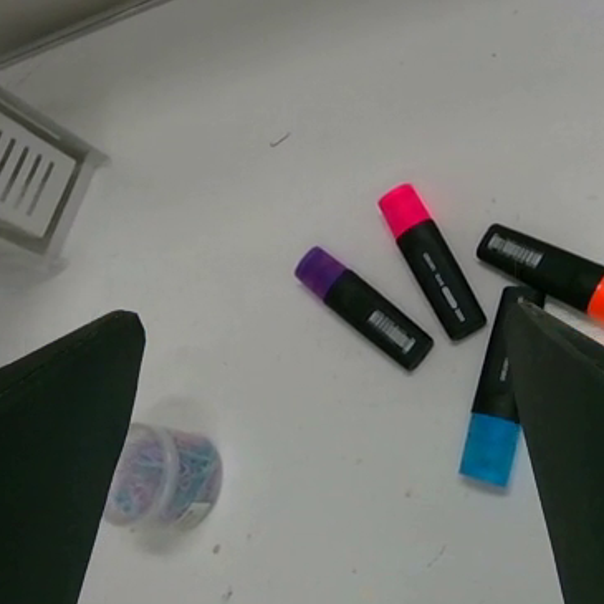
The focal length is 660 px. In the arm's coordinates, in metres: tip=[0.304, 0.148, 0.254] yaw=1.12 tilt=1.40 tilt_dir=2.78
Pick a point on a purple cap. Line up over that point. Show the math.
Purple cap: at (318, 268)
Going straight down, the gripper lands at: (548, 470)
Offset right in the image ≈ -0.121 m
Offset up in the image ≈ 0.131 m
Image right, in the arm's axes = (cos(yaw), sin(yaw)) = (cos(1.12), sin(1.12)) = (0.436, 0.900)
Image up, in the arm's axes = (-sin(yaw), cos(yaw)) = (-0.900, 0.436)
Move = offset right * image right + offset up * image up = -0.121 * (0.436, 0.900) + 0.131 * (-0.900, 0.436) = (-0.171, -0.052) m
Goal = tip + move = (0.304, 0.148) + (-0.171, -0.052) = (0.133, 0.096) m
Distance to move = sqrt((-0.171)^2 + (-0.052)^2) = 0.179 m
Lined up before moving (within 0.02 m)? 0.179 >= 0.02, so no
